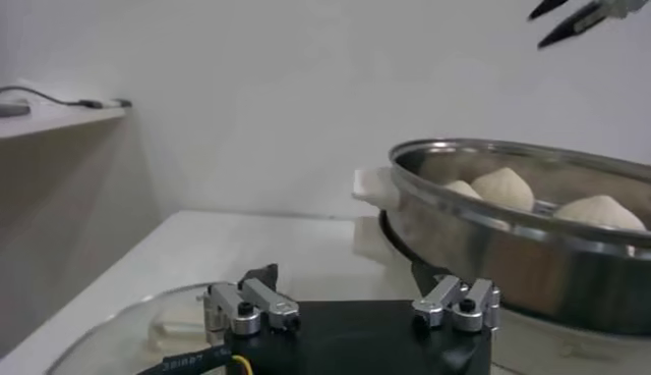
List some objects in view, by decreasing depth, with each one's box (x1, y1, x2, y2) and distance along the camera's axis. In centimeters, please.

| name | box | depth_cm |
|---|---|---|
| white shelf | [0, 106, 126, 140] | 48.9 |
| white steamed bun | [471, 168, 535, 211] | 38.7 |
| white steamed bun | [445, 180, 482, 200] | 34.6 |
| white steamed bun | [553, 196, 646, 230] | 32.3 |
| metal steamer pot | [387, 139, 651, 336] | 21.0 |

